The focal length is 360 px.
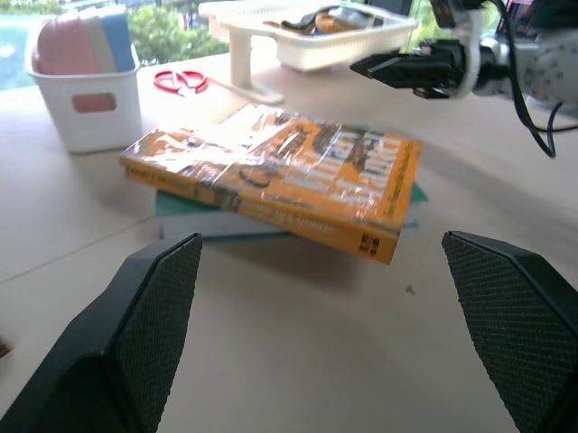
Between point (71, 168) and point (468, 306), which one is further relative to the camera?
point (71, 168)

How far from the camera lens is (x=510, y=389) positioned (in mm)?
72

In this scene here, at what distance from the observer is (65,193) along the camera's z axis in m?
0.375

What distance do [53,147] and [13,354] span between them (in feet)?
0.988

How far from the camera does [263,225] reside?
32.8 centimetres

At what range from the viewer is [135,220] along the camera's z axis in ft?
1.138

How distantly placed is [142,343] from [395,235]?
0.209 m

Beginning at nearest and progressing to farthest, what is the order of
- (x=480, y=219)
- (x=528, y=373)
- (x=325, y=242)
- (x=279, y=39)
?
(x=528, y=373), (x=325, y=242), (x=480, y=219), (x=279, y=39)

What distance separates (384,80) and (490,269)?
351 millimetres

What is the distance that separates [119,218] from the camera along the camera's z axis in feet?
1.142

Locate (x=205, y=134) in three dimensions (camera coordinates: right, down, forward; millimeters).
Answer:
(-83, -83, 354)

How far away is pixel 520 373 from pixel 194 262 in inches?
3.10

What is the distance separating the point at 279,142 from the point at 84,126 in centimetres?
24.9

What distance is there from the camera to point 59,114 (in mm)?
405

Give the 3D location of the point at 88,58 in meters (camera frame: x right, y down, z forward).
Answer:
(-0.231, -0.185, 0.405)

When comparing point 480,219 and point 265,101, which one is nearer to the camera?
point 480,219

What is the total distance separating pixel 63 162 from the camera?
422mm

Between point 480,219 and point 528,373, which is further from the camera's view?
point 480,219

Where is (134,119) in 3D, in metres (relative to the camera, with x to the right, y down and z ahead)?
(-0.195, -0.125, 0.446)

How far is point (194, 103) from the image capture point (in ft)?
1.906

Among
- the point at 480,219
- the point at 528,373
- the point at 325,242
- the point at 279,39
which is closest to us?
the point at 528,373

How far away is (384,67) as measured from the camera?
374 millimetres

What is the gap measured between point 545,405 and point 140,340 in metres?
0.073
